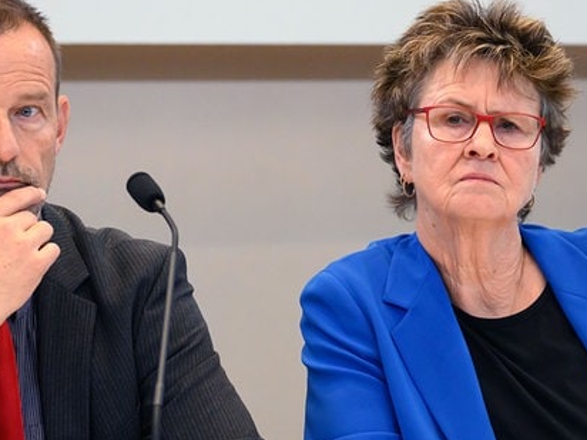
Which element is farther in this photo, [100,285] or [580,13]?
[580,13]

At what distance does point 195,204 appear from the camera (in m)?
7.44

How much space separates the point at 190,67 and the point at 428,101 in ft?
8.02

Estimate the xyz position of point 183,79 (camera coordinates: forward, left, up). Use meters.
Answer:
(7.32, 0.30, 0.38)

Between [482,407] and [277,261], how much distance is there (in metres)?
3.01

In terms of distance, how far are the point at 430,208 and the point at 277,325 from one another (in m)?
2.64

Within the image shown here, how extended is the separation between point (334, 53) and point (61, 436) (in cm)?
302

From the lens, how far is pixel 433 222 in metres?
4.97

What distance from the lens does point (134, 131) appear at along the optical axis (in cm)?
732

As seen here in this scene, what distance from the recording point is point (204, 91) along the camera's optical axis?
7.35 metres

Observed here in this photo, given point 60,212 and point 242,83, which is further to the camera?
point 242,83

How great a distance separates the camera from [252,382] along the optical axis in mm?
7525

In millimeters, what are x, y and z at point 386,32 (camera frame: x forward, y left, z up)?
(6786, -236, 475)

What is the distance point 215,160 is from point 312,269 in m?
0.42

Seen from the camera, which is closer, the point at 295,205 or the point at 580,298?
the point at 580,298

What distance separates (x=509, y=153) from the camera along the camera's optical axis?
4.81 metres

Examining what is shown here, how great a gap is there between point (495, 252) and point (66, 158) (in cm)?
263

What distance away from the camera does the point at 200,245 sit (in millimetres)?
7459

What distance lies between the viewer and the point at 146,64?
718 centimetres

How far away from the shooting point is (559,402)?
15.4 feet

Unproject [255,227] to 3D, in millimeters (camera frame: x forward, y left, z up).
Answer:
(7492, 105, -20)
